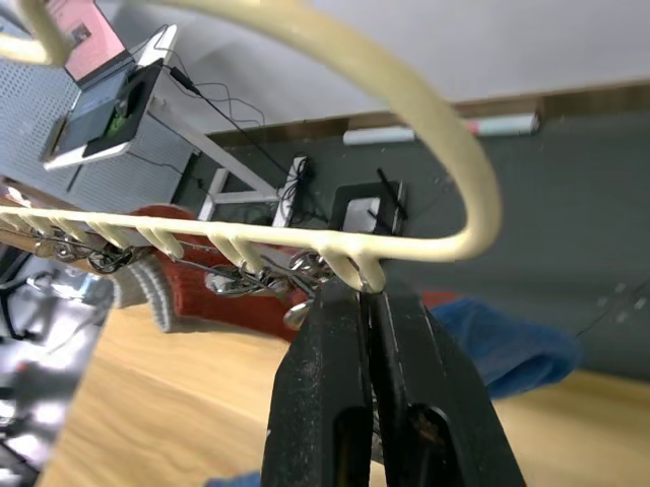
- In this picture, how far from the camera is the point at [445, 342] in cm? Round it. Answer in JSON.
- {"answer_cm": 7}
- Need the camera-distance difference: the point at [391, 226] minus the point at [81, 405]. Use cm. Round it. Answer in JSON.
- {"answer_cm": 49}
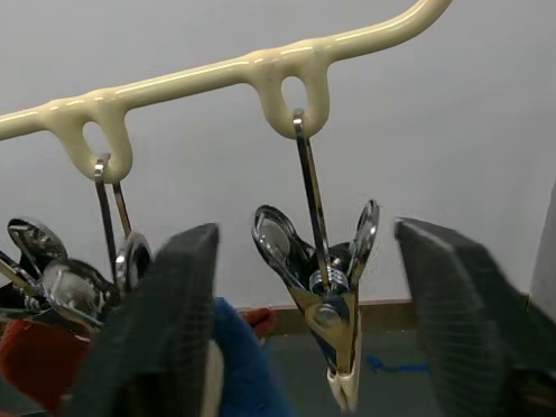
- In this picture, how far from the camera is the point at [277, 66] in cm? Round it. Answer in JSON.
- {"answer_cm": 13}
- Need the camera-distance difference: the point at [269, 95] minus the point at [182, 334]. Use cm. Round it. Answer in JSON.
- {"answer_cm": 6}
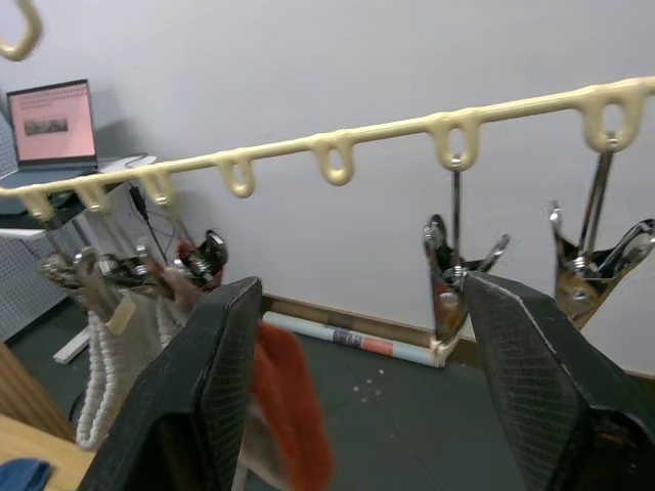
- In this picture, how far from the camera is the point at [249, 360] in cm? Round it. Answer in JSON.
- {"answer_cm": 9}
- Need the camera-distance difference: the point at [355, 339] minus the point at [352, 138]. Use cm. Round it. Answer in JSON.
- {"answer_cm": 104}
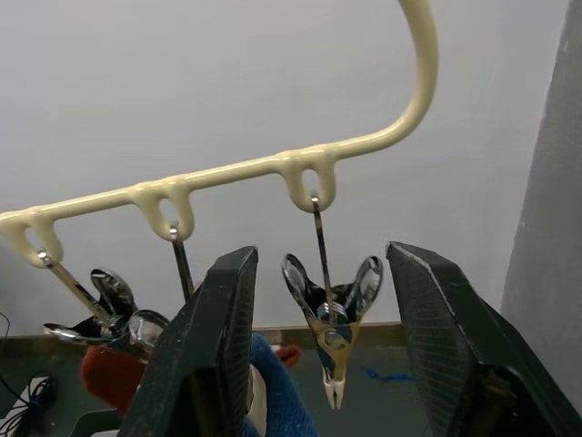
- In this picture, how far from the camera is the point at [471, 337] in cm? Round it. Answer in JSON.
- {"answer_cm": 6}
